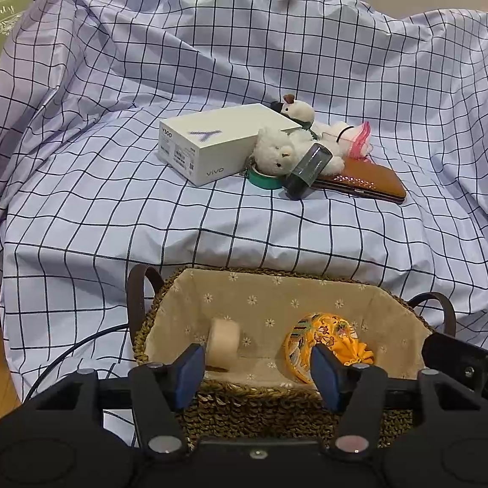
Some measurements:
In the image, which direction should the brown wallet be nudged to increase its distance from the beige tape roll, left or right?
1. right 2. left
1. right
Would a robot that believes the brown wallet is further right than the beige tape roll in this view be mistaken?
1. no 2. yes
1. no
